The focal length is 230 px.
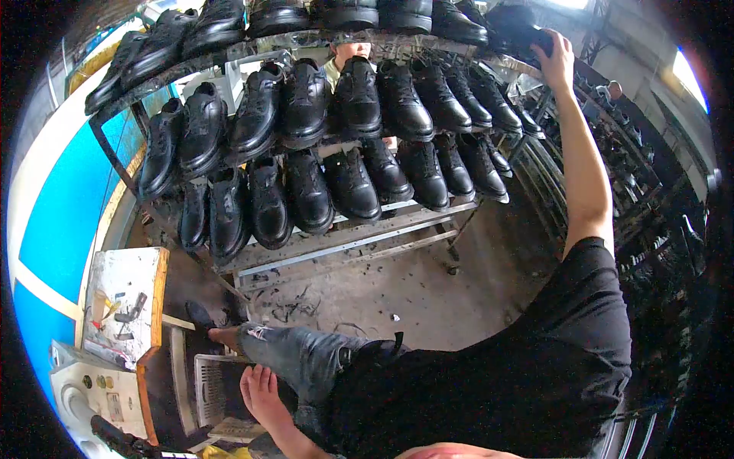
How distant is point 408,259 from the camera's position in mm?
1382

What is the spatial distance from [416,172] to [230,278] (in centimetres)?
94.4

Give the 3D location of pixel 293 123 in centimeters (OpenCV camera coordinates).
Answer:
(-15.0, -21.7, 41.9)

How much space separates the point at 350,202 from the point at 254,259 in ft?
2.04

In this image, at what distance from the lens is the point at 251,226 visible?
1.752 ft

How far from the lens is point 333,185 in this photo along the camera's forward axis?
61.0cm

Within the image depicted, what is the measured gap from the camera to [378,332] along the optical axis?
1156 mm

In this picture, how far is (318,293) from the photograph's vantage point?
4.103ft

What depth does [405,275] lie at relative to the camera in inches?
53.20

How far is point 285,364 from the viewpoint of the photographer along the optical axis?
0.55m

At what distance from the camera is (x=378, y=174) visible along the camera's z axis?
634mm

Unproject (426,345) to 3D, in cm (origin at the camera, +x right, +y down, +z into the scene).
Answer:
(32.2, 62.8, 114.3)

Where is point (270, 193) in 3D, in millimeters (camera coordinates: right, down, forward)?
(-247, -96, 557)

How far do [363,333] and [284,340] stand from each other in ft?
2.18

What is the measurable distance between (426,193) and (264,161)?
18.14 inches

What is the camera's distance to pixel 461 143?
2.443ft
